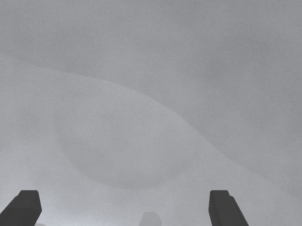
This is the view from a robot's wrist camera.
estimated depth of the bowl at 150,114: 13.6 cm
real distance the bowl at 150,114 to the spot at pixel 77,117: 3.5 cm
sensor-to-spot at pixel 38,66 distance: 12.3 cm
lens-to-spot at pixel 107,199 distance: 15.3 cm
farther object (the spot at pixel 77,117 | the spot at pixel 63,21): the spot at pixel 77,117
